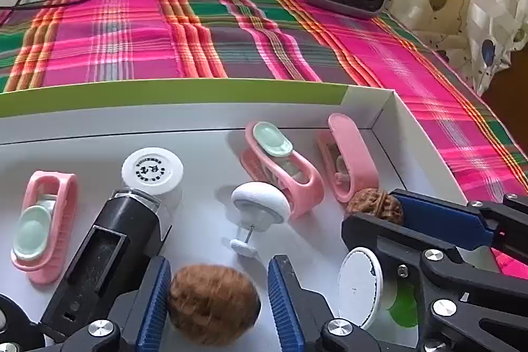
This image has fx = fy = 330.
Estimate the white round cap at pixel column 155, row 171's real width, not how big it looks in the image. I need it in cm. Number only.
2.6
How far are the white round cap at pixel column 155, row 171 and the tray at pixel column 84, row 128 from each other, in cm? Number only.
5.6
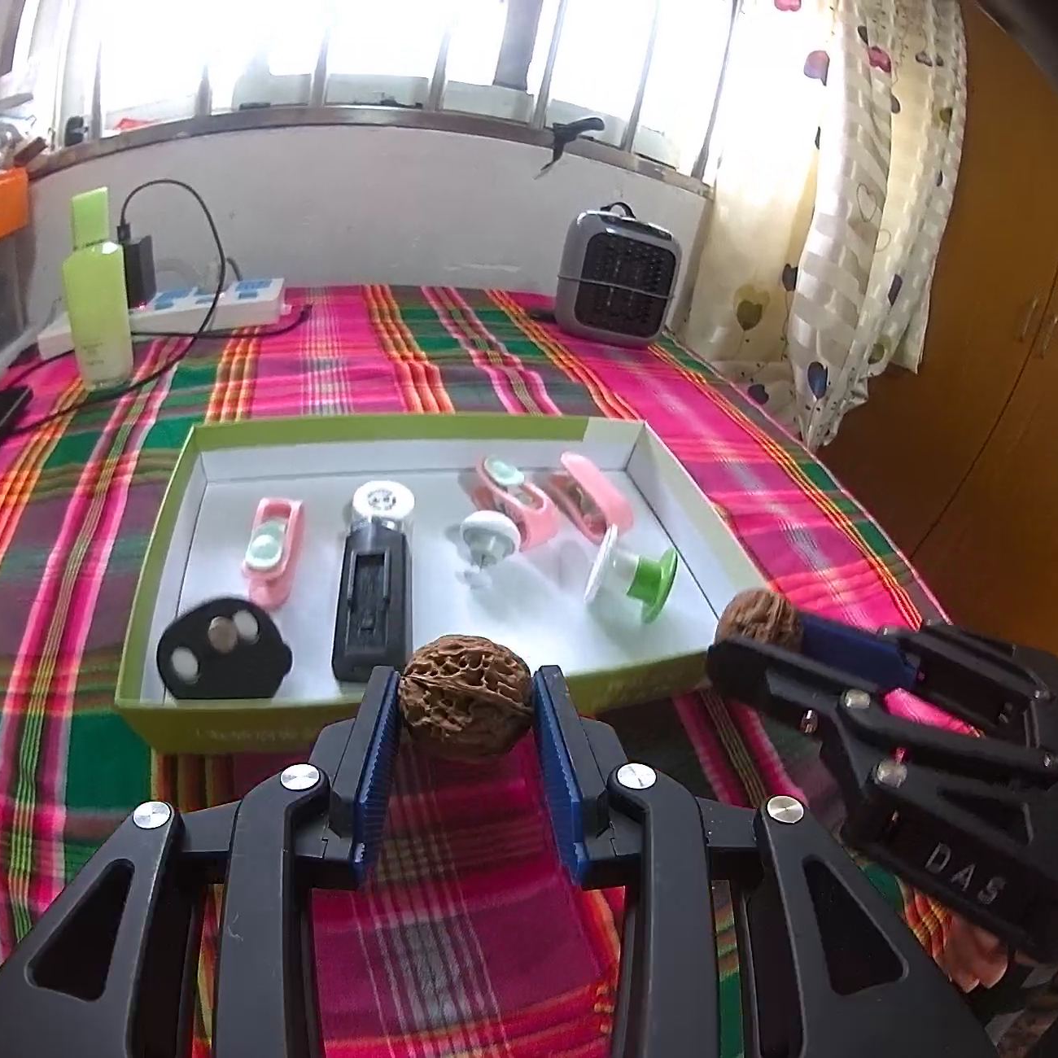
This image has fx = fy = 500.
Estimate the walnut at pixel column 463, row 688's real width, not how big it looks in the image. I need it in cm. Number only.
2.9
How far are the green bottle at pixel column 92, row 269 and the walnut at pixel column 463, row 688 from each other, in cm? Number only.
36.4
